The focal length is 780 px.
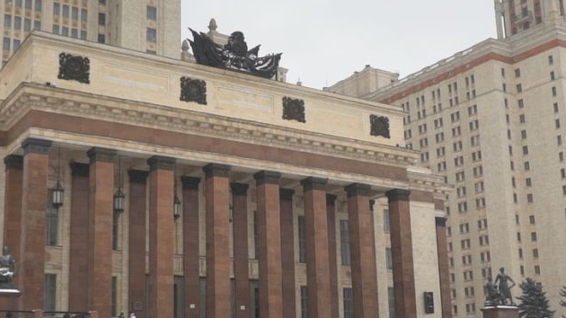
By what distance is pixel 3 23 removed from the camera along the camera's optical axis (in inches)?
2963

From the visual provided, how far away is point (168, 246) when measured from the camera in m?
43.5

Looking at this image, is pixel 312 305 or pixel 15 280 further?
pixel 312 305

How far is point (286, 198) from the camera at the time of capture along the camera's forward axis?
176 ft

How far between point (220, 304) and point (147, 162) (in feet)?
30.6

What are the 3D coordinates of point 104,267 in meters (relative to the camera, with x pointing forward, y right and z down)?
(40.78, -9.44, 5.73)

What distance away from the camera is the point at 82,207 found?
44.7 meters

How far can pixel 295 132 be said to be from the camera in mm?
49900

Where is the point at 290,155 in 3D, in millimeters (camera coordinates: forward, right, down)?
(50303, 475, -189)

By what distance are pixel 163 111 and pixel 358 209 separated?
50.2 feet

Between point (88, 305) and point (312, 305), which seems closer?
point (88, 305)

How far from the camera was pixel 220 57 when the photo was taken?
5034cm

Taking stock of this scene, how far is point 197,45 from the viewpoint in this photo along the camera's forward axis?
165 ft

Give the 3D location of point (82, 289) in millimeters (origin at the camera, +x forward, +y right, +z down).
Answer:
(42965, -11234, 7308)

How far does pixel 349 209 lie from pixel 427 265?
12386 mm

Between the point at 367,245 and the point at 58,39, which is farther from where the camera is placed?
the point at 367,245

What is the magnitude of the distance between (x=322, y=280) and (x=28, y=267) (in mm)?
18899

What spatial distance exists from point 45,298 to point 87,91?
11.9m

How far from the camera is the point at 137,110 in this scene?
43925 millimetres

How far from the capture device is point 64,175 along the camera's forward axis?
4486 cm

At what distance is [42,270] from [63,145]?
6.98 m
